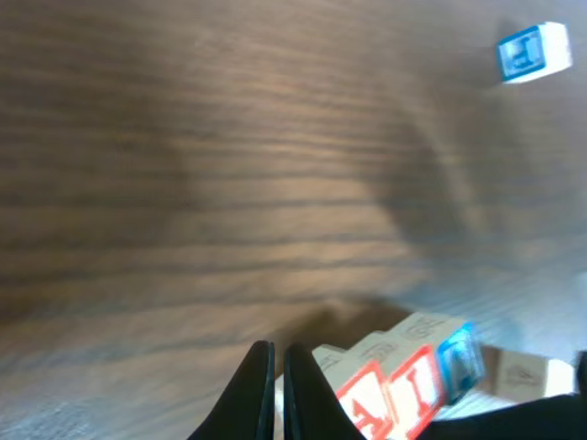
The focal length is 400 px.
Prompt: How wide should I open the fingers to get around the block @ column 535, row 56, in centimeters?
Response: 3 centimeters

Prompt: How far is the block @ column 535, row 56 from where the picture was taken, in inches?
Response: 10 inches

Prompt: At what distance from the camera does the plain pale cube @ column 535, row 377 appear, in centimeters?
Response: 23 centimeters

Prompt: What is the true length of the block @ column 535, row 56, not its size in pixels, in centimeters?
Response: 5 centimeters

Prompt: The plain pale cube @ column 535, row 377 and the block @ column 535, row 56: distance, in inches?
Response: 8 inches

